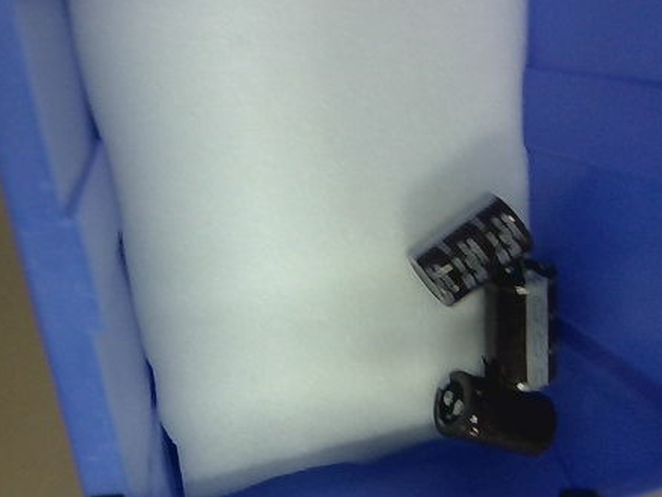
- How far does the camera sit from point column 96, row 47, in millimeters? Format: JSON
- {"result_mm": 231}
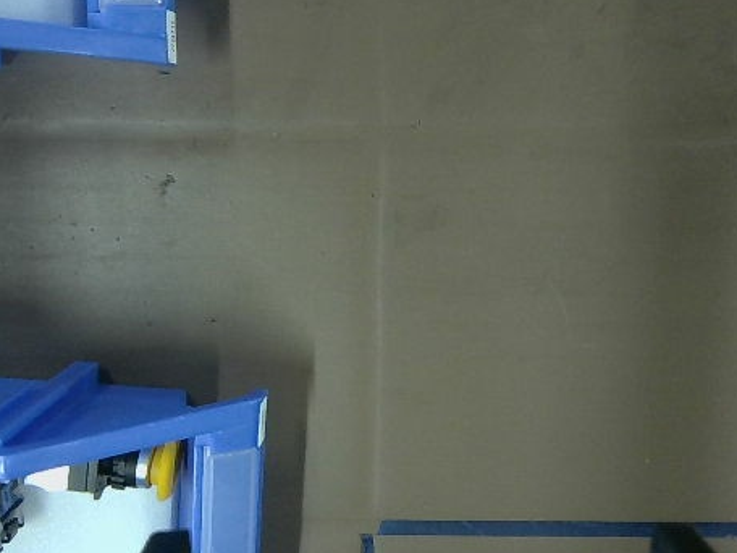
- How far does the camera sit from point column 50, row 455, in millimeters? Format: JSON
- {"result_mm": 311}
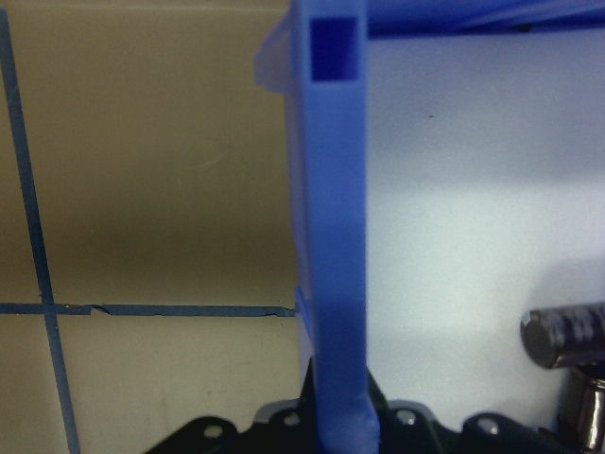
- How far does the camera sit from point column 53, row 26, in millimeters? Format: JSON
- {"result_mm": 297}
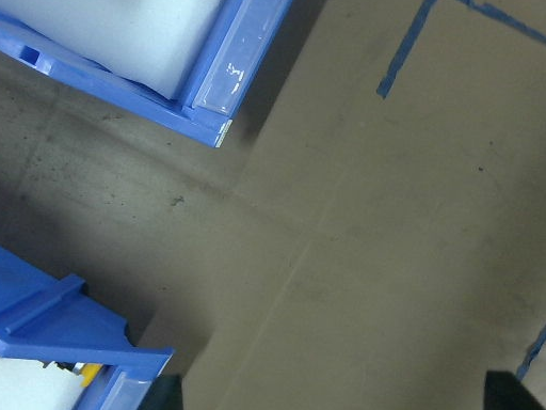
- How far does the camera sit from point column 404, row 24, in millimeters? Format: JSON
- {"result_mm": 409}
